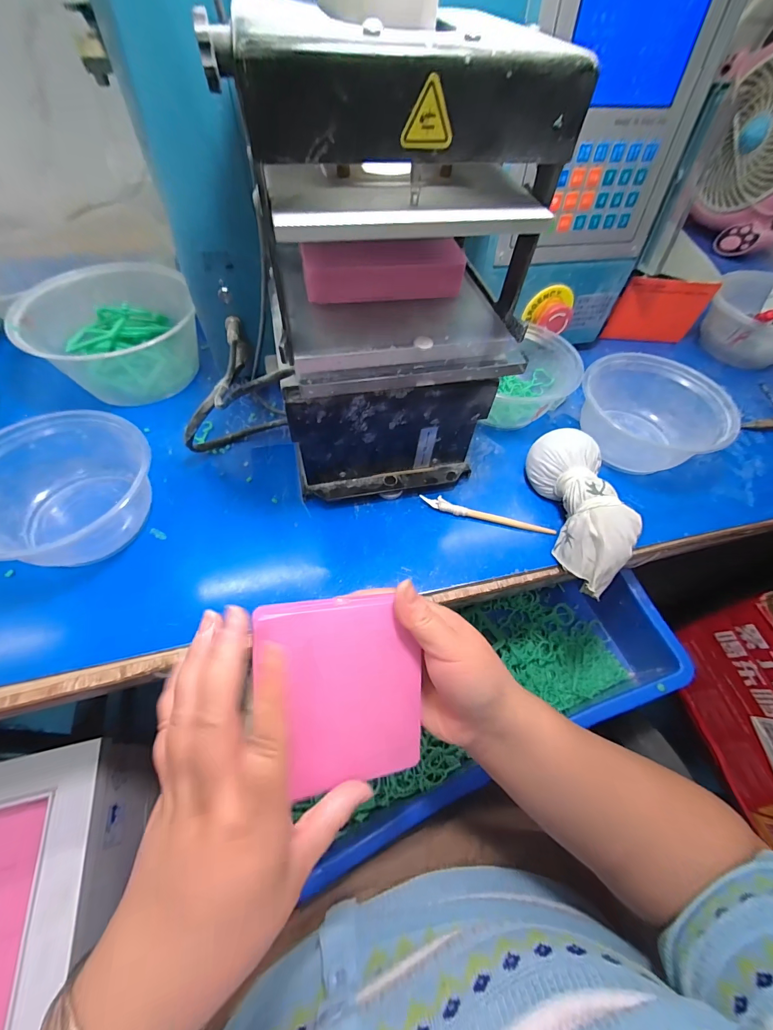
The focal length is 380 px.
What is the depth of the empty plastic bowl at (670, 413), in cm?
38.1
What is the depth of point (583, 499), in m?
0.30
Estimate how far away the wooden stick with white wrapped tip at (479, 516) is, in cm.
34.1
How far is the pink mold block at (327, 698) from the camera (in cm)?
22.9
